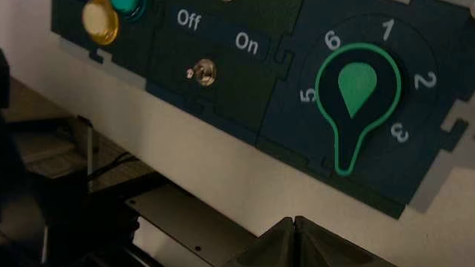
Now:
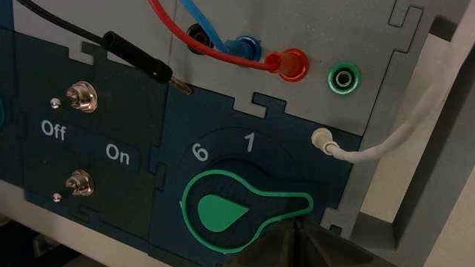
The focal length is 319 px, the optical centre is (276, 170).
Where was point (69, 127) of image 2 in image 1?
[204, 16]
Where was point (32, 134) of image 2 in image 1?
[167, 24]
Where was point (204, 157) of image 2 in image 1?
[335, 45]
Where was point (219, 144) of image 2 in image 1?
[354, 32]
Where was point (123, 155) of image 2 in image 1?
[252, 43]
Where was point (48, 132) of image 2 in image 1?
[183, 22]
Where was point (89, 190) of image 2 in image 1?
[211, 79]
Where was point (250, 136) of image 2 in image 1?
[389, 23]
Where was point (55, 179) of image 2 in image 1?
[180, 68]
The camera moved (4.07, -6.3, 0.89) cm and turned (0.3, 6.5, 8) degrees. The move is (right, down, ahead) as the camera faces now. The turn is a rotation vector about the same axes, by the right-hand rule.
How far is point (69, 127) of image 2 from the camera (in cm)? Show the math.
In image 1: (204, 16)
Lens distortion: small
Without the rotation = (204, 16) rotated by (-0.3, -6.5, -8) degrees = (143, 27)
Parallax in y = 27 - 127 = -100 px
Pixels from centre = 27 - 170 = -143 px
Depth = (focal length * move down - pixels from centre * move ahead) / parallax = (319 * (-6.3) - (-143) * 0.89) / (-100) = (-2009.7 - (-127.27)) / (-100) = -1882.43 / (-100) = 18.8 cm
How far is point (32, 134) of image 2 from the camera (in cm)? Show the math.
In image 1: (167, 24)
Lens distortion: small
Without the rotation = (167, 24) rotated by (-0.3, -6.5, -8) degrees = (105, 39)
Parallax in y = 39 - 134 = -95 px
Pixels from centre = 39 - 170 = -131 px
Depth = (focal length * move down - pixels from centre * move ahead) / parallax = (319 * (-6.3) - (-131) * 0.89) / (-95) = (-2009.7 - (-116.59)) / (-95) = -1893.11 / (-95) = 19.9 cm
